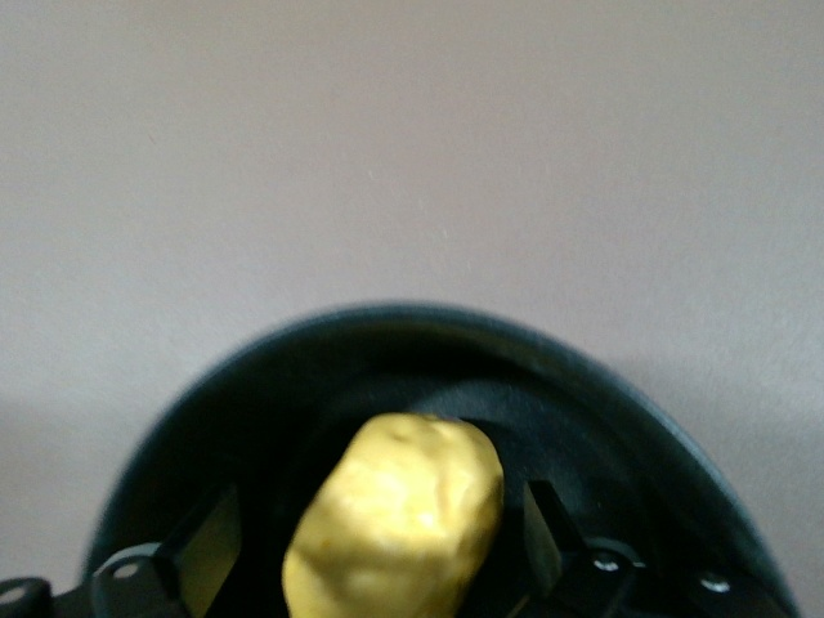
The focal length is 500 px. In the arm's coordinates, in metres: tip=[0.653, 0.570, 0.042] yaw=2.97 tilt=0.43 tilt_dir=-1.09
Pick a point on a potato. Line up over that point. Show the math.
Potato: at (393, 522)
Spot straight below the gripper: (382, 492)
Gap right in the image ≈ 0.008 m
Gap up in the image ≈ -0.007 m
Image right, in the arm's axes = (cos(yaw), sin(yaw)) = (cos(2.97), sin(2.97)) = (-0.985, 0.171)
Image up, in the arm's axes = (-sin(yaw), cos(yaw)) = (-0.171, -0.985)
Move = gap right × image right + gap up × image up = 0.008 × (-0.985, 0.171) + (-0.007) × (-0.171, -0.985) = (-0.007, 0.008) m
Target = tip + move = (0.653, 0.570) + (-0.007, 0.008) = (0.646, 0.578) m
Length of the move = √((-0.007)² + 0.008²) = 0.011 m
Lined up before the move (within 0.02 m)? 0.011 < 0.02, so yes
